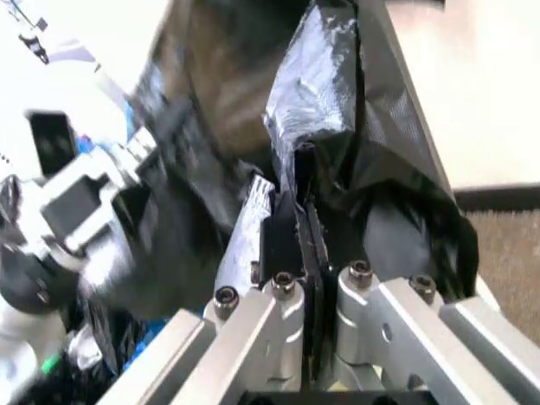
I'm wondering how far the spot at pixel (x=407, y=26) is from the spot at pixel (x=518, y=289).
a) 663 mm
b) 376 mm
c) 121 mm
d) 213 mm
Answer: b) 376 mm
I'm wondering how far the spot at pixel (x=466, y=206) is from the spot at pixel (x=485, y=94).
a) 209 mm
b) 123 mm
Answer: a) 209 mm
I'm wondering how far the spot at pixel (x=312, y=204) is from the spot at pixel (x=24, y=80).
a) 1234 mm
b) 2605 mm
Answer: a) 1234 mm
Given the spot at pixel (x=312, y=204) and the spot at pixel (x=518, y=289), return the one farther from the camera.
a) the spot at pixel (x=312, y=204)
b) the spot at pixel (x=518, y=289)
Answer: b) the spot at pixel (x=518, y=289)
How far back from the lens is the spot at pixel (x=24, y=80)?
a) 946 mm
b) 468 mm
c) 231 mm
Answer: a) 946 mm
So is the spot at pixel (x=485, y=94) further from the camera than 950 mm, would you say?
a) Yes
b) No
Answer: b) No
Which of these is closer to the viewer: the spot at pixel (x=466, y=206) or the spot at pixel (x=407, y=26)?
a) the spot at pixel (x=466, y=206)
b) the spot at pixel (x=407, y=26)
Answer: b) the spot at pixel (x=407, y=26)
